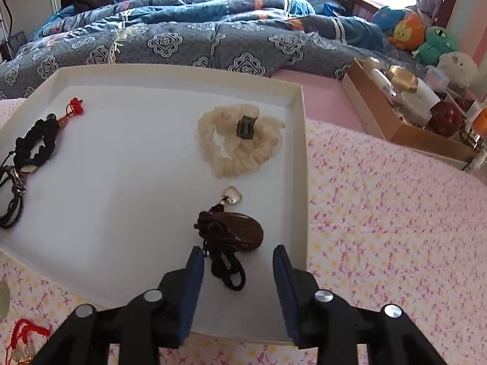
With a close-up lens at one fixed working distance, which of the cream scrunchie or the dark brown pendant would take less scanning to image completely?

The dark brown pendant.

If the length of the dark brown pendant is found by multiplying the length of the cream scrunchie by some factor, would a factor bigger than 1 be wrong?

Yes.

